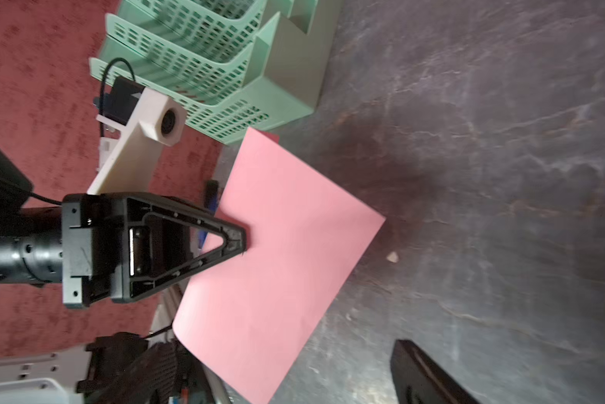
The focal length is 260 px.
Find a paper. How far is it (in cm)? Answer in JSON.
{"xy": [256, 303], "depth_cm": 18.0}
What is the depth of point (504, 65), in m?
0.184
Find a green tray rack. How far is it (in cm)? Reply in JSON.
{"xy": [259, 89], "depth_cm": 34.3}
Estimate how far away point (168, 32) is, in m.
0.543
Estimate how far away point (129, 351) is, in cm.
39.1
